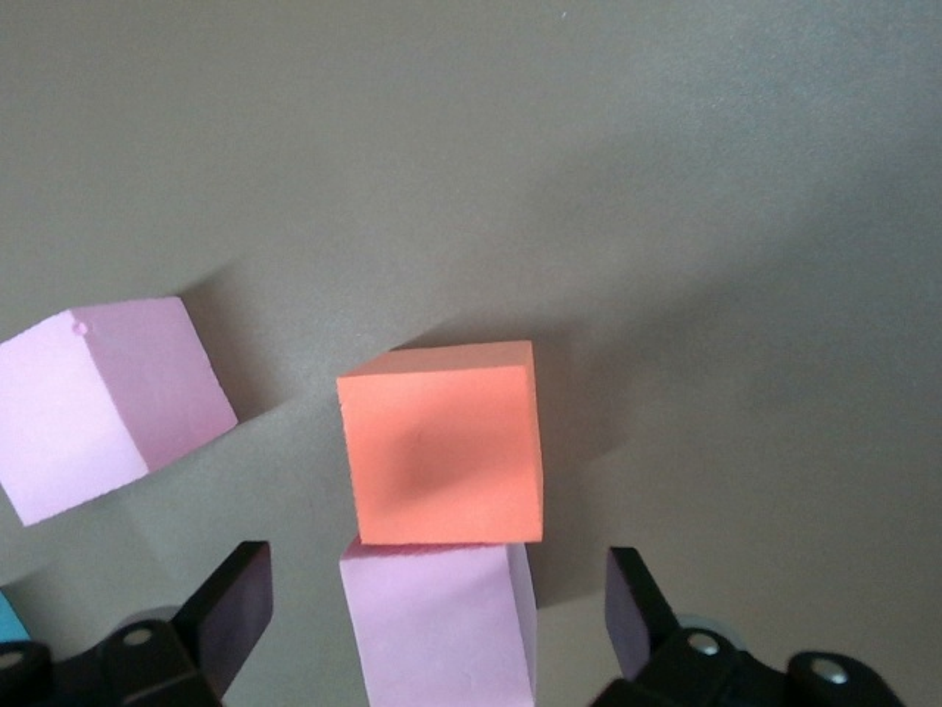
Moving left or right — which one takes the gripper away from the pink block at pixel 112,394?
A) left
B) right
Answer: B
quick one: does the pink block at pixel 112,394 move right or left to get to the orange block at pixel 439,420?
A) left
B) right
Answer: B
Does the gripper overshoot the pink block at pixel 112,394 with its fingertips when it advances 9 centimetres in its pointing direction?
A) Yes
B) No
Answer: A
